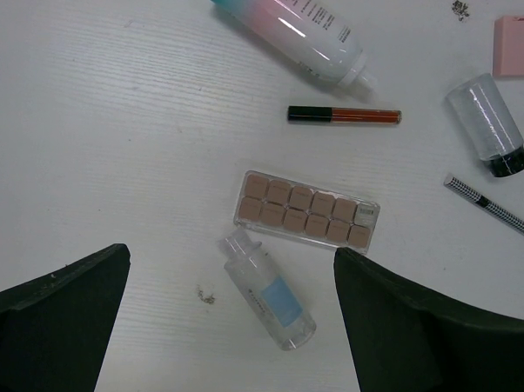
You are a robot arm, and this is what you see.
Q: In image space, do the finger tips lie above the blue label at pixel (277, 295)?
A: Yes
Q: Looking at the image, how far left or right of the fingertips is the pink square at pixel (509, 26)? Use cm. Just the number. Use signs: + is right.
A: 24.7
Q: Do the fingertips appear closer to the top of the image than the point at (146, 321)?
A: Yes
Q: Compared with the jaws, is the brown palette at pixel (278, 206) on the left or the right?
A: right
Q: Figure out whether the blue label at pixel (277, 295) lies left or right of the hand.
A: right
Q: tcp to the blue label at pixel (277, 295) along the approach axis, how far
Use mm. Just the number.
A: 47
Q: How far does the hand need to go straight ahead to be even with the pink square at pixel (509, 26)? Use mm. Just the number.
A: 246
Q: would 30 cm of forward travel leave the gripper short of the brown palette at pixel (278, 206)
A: No
